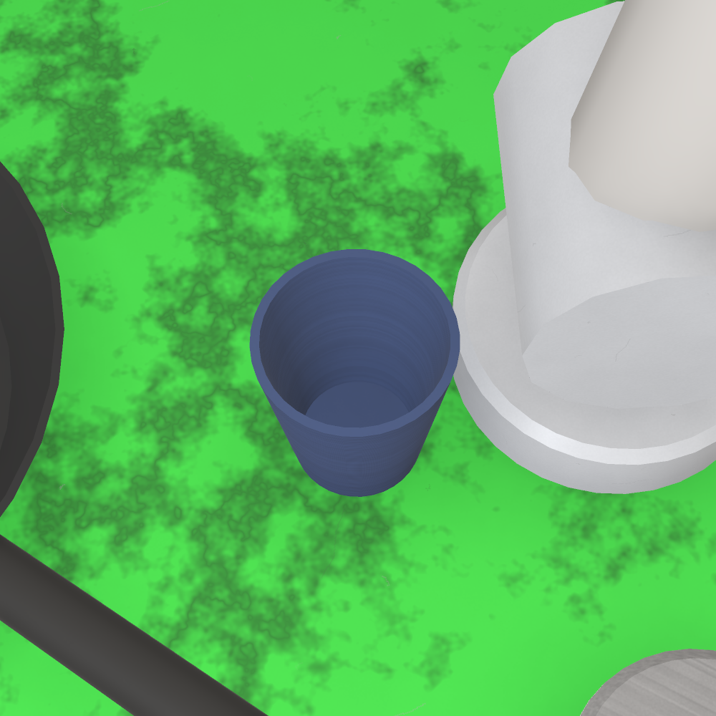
(1) What is the Euclidean distance between the point at column 594, row 28 and the cup at column 355, row 364, in centimetres? Roughly is fine. Leave out the unit.
Solution: 15
(2) Estimate the distance between the camera and the cup at column 355, row 364. [centimetres] Roughly is fine. Leave out the unit.
Solution: 52
(3) what depth is the point at column 512, row 323 at
[centimetres] Roughly is fine. Leave out the unit.
Solution: 50
(4) Estimate how far from the lens the point at column 594, row 28 is. [centimetres] Roughly is fine. Leave out the unit.
Solution: 43
(5) i need the depth for the point at column 474, row 260
[centimetres] Roughly is fine. Leave out the unit.
Solution: 51
